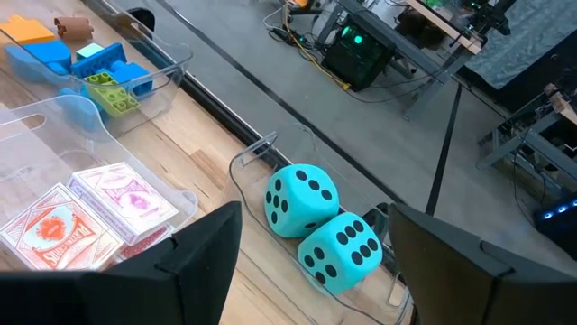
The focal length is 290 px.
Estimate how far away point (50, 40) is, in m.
0.420
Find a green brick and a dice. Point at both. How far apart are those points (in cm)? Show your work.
Green brick: at (117, 102), depth ≈ 37.8 cm
Dice: at (301, 195), depth ≈ 38.0 cm
Gap across the image ≈ 26.7 cm
Depth gap = 38.0 − 37.8 = 0.2 cm
Straight-line distance = √(gap across the image² + depth gap²) = √(26.7² + 0.2²) = 26.7 cm
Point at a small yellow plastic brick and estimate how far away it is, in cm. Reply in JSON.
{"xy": [27, 31], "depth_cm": 40.5}
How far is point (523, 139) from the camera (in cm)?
269.5
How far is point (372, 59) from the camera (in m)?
2.673
